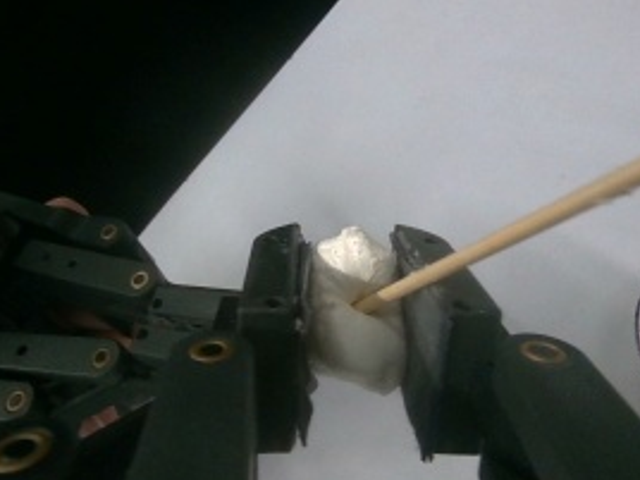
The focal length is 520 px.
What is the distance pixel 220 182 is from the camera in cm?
38.3

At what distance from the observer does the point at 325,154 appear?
312 millimetres

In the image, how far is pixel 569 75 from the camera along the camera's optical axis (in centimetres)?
22.3

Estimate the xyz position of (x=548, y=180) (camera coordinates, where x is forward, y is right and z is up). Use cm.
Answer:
(20.5, 8.8, 2.3)

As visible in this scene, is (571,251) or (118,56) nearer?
(571,251)

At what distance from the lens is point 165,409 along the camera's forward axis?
0.193 ft

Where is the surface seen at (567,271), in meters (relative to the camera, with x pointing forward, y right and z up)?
(0.182, 0.085, -0.011)

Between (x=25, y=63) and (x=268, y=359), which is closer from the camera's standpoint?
(x=268, y=359)

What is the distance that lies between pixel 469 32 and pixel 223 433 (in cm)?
27.5

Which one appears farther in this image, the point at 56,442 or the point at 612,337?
the point at 612,337

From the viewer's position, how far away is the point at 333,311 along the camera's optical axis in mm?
91

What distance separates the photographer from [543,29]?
0.25 metres

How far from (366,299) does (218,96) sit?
2.184 ft

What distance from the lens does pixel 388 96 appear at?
0.979 feet

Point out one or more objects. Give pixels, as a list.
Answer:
- thin wooden skewer [602,180]

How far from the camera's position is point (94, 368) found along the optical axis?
14.8cm

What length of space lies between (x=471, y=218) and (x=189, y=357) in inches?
6.77

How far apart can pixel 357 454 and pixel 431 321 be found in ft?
0.45
